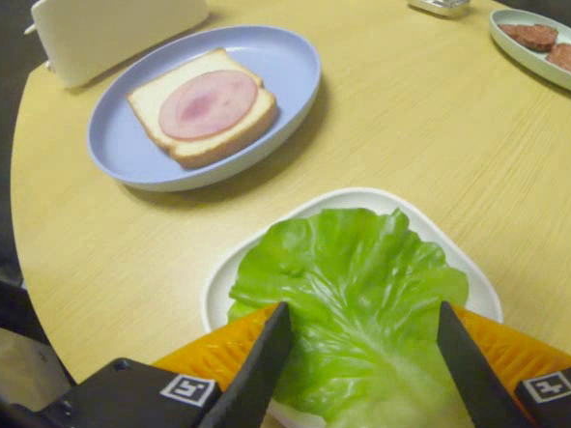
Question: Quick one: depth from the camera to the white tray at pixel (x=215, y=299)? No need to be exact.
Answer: ~18 cm

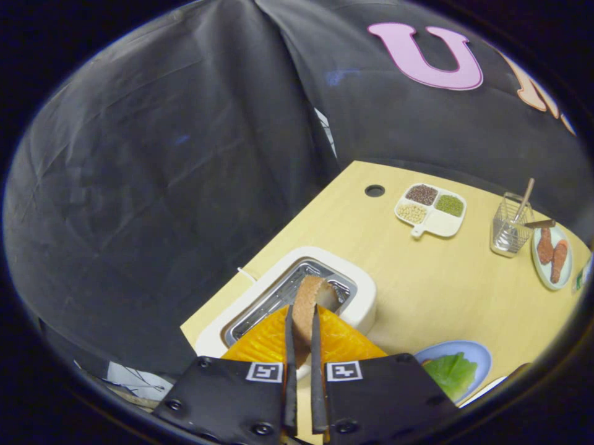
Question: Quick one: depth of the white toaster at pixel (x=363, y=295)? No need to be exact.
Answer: ~16 cm

